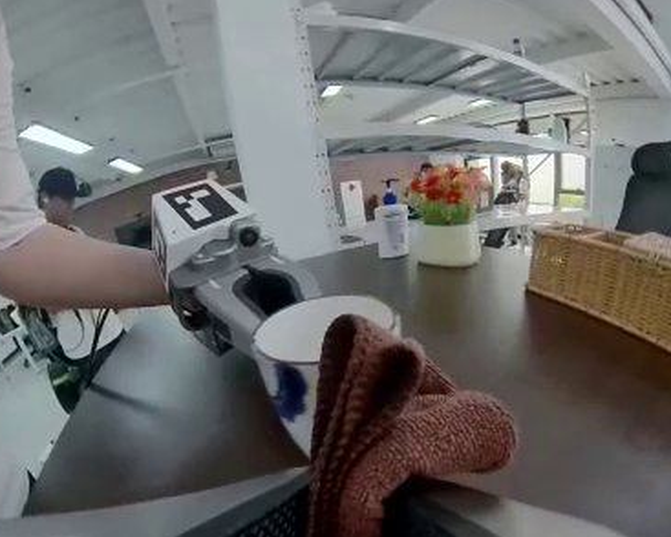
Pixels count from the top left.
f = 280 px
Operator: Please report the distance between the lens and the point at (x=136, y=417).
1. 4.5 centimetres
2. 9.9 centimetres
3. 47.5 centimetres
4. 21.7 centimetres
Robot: 4. 21.7 centimetres
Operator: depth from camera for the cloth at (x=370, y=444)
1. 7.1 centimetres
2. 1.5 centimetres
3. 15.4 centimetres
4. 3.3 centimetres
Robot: 1. 7.1 centimetres
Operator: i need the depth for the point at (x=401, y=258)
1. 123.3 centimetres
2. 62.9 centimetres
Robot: 2. 62.9 centimetres
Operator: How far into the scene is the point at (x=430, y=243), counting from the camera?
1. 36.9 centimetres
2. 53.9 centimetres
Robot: 2. 53.9 centimetres
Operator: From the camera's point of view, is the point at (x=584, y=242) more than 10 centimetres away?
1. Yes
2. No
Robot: 1. Yes
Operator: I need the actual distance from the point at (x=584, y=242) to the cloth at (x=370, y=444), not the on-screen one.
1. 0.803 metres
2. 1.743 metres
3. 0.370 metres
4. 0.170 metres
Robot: 3. 0.370 metres
